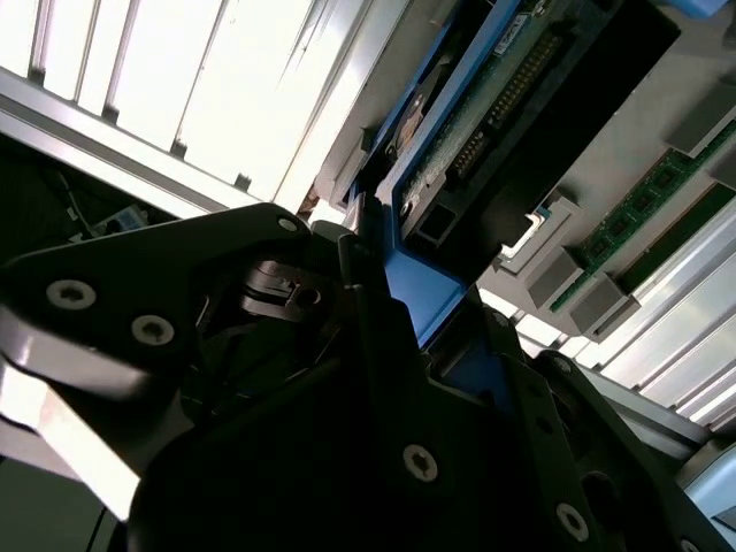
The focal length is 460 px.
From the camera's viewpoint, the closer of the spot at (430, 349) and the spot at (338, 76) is the spot at (430, 349).
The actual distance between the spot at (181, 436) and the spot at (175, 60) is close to 23 cm.
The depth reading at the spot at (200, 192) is 27 cm.
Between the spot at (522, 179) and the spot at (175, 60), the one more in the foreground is the spot at (522, 179).
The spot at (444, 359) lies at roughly 13 cm from the camera.
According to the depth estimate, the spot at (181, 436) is 6 cm from the camera.
